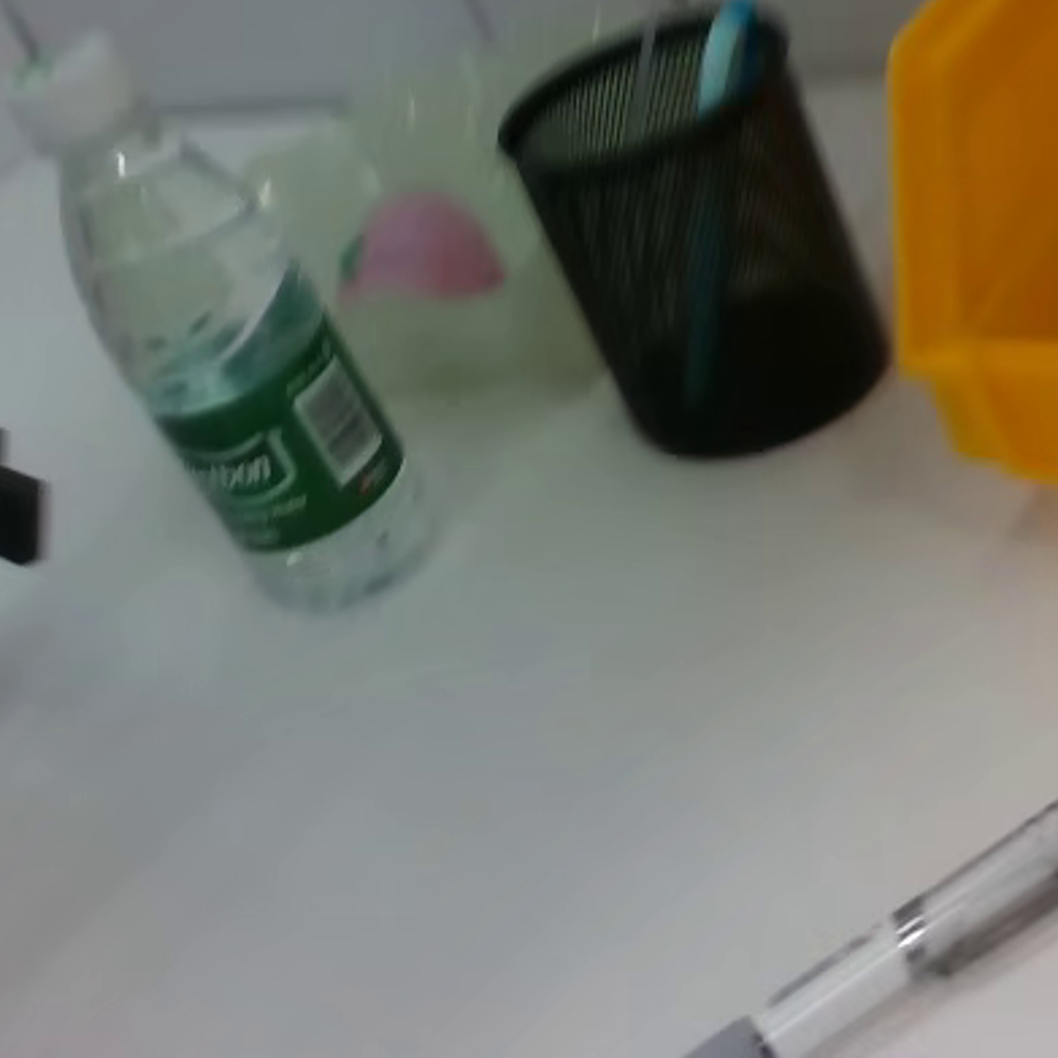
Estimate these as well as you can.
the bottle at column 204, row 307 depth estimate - 43.9 cm
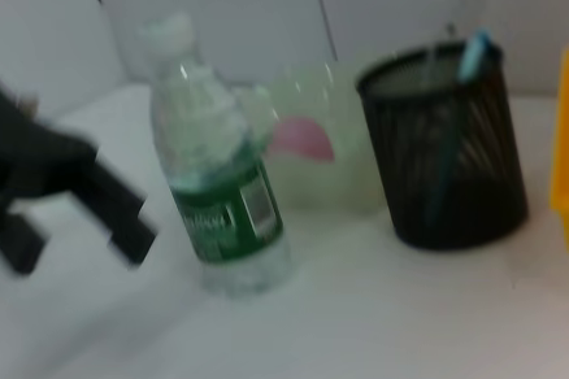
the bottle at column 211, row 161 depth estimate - 45.6 cm
